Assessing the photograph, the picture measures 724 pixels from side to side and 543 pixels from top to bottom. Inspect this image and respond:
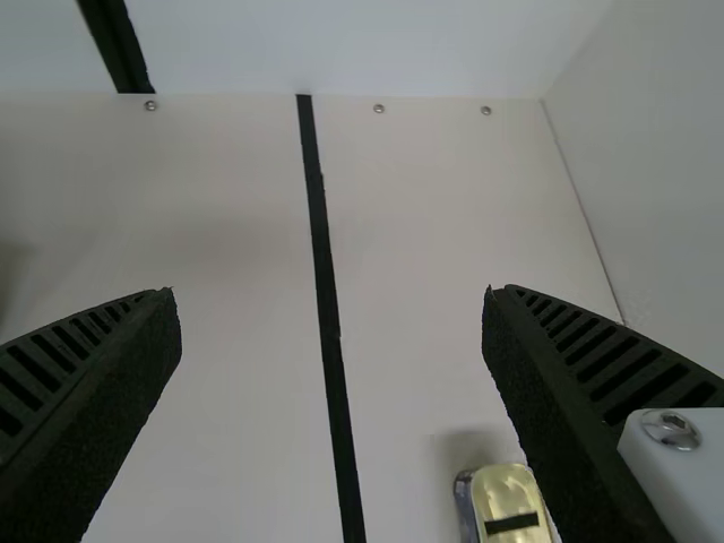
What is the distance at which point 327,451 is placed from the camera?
14.52 inches

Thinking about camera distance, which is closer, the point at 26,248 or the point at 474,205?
the point at 26,248

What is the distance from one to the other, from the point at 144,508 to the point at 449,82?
1.735 ft

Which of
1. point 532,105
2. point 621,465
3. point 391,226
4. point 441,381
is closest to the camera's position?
point 621,465

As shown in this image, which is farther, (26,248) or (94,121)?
(94,121)

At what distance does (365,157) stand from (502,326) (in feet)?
1.387

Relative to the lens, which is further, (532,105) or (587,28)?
(532,105)

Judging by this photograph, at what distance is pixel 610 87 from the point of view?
1.532 ft

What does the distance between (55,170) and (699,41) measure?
23.50 inches

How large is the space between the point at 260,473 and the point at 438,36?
0.461m

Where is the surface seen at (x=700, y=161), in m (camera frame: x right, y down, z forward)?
(0.289, -0.094, 0.376)

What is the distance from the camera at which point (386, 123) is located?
0.524 metres

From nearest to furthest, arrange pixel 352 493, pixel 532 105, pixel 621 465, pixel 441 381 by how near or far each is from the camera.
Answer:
pixel 621 465, pixel 352 493, pixel 441 381, pixel 532 105

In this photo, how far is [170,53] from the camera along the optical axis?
449 millimetres

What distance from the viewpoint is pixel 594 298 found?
0.474m

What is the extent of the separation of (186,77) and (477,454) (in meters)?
0.481

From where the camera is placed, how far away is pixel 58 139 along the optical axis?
44.7cm

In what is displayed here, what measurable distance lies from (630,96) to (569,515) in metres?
0.492

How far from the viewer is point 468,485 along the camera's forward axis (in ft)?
1.110

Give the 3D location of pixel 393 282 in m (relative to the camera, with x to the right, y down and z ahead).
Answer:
(0.030, 0.011, 0.442)

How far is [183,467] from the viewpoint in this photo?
13.65 inches

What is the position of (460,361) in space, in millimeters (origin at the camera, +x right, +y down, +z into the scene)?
(93, 86, 420)

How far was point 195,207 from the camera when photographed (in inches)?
17.33
